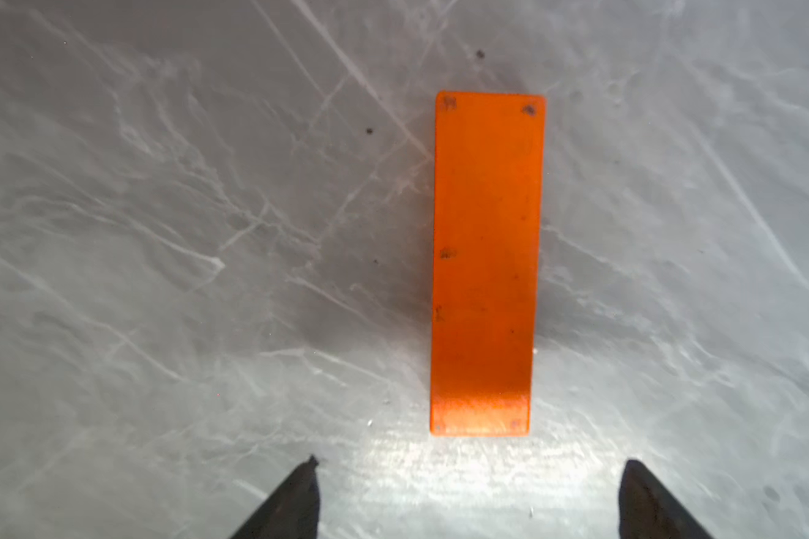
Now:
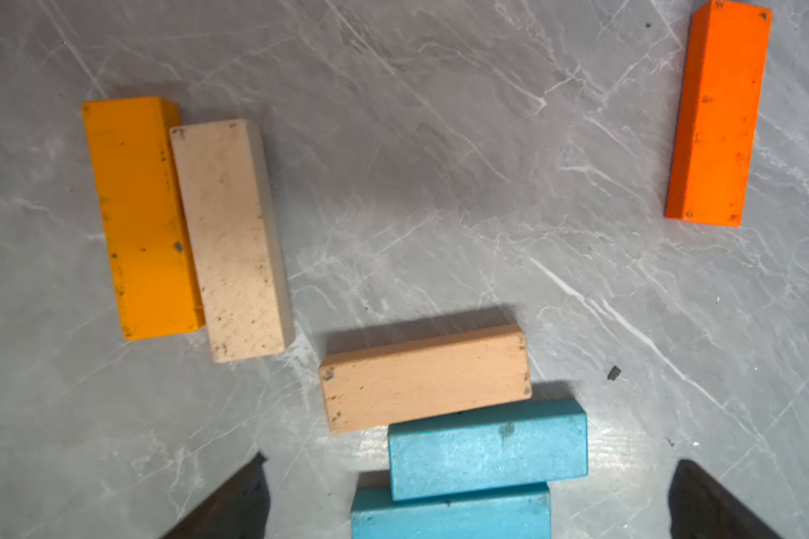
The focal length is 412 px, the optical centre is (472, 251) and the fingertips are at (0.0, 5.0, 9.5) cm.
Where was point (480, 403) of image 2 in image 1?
out of view
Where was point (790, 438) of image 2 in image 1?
out of view
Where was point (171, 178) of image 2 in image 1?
out of view
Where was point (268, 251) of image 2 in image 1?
out of view
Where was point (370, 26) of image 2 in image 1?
out of view
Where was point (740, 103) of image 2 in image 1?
[504, 252]
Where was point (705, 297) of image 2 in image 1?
[512, 509]
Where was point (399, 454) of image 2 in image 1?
out of view
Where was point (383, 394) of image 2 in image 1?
out of view
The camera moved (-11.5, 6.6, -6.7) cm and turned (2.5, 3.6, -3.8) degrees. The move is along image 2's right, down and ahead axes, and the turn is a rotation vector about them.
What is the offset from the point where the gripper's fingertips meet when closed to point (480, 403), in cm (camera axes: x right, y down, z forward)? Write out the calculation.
Same point in image 1: out of view, so can't triangulate
Estimated depth ≈ 18.2 cm
Right of the camera ≈ 0.3 cm
Down from the camera ≈ 6.3 cm
Offset = (right, down, depth) - fingertips = (0.3, 6.3, 18.2) - (0.0, 5.0, 9.5) = (0.3, 1.3, 8.7) cm
Between the fingers? no
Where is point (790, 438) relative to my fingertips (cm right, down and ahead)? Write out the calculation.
Same point in image 1: out of view, so can't triangulate
Estimated depth ≈ 21.4 cm
Right of the camera ≈ 16.6 cm
Down from the camera ≈ 9.1 cm
Offset = (right, down, depth) - fingertips = (16.6, 9.1, 21.4) - (0.0, 5.0, 9.5) = (16.6, 4.1, 11.9) cm
Between the fingers? no
